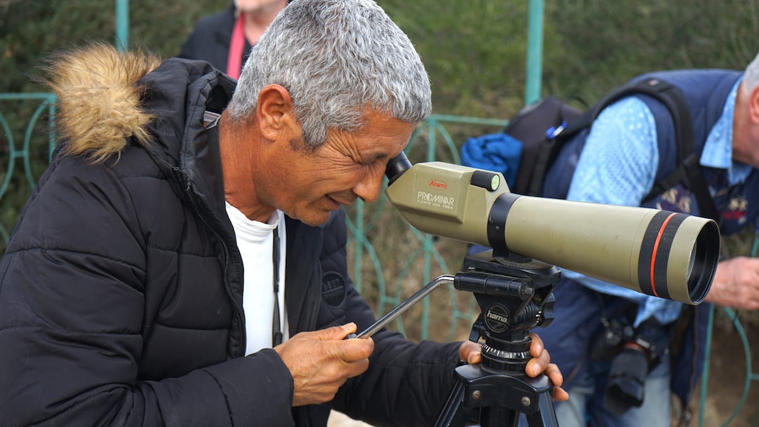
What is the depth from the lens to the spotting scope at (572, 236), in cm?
185.4
